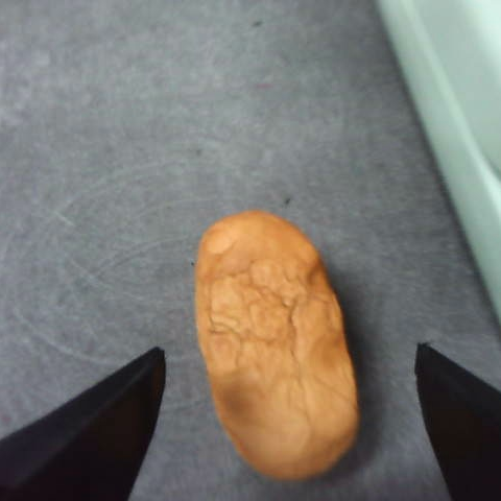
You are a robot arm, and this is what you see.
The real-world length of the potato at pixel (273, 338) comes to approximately 8.9 cm.
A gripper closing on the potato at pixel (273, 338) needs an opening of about 4.7 cm.
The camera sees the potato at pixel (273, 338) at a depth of 15.1 cm.
